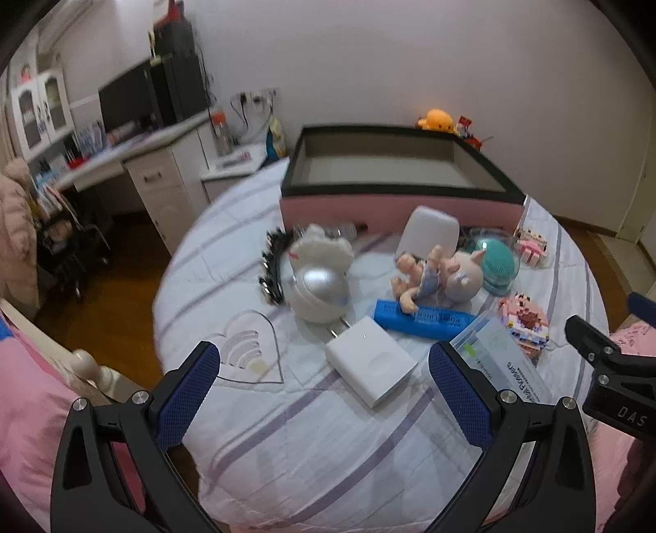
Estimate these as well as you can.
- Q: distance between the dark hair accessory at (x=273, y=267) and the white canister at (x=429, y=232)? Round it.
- 14 centimetres
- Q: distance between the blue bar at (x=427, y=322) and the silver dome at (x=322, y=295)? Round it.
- 8 centimetres
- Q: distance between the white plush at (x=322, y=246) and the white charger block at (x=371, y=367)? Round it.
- 10 centimetres
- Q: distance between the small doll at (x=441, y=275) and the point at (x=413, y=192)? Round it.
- 9 centimetres
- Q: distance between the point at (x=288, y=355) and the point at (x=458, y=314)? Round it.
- 13 centimetres
